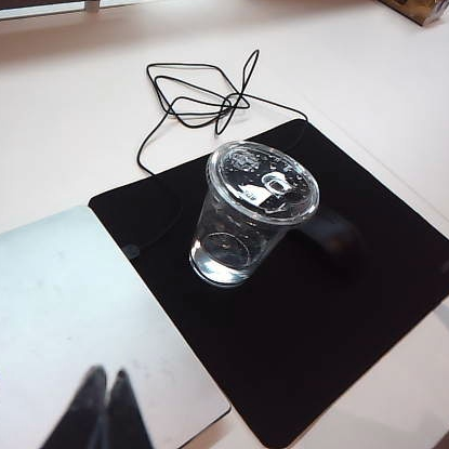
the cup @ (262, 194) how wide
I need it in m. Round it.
0.08
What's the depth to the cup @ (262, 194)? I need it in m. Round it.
0.39
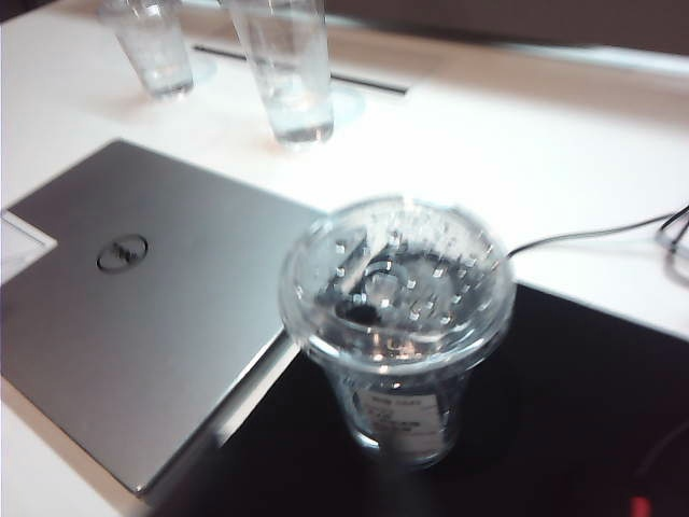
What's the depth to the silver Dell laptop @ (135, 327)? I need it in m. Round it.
0.34
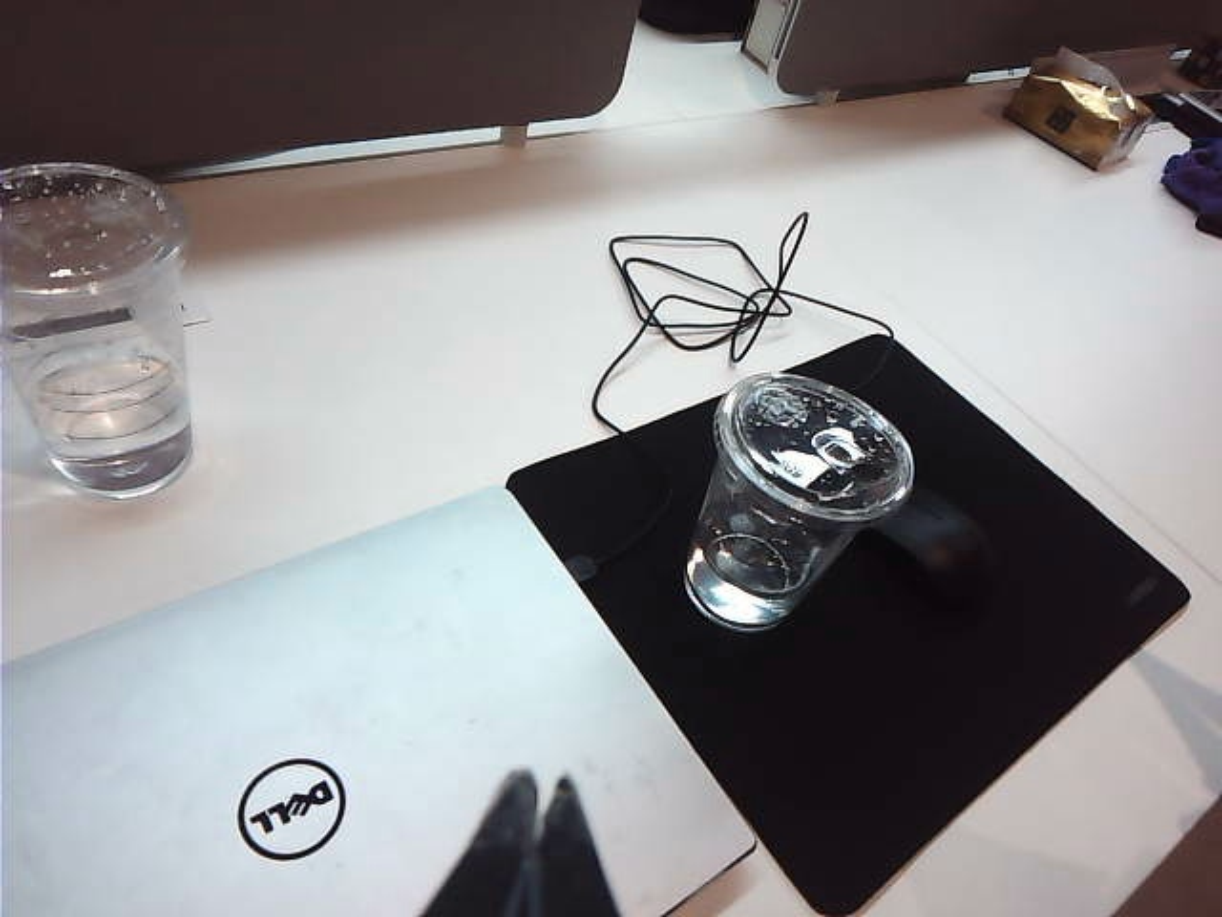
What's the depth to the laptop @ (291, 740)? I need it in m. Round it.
0.37
